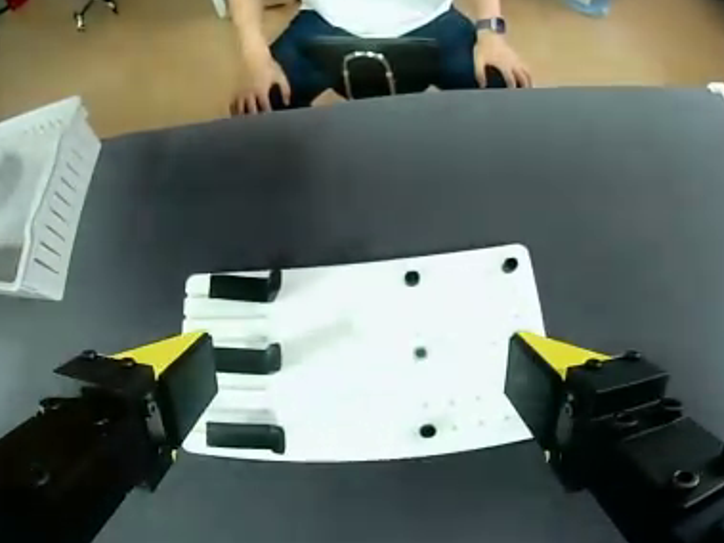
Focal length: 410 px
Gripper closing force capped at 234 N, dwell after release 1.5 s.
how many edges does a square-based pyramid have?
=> It has eight edges, four around the base and four rising to the apex.
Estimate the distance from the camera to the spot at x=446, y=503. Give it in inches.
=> Approximately 11 inches.
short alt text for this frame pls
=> Two grippers over a white pegboard on a dark table
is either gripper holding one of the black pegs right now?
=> No, neither one
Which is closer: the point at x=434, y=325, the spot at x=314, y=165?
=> The point at x=434, y=325.
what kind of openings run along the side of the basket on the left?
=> Rows of narrow slots
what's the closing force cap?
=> 234 N
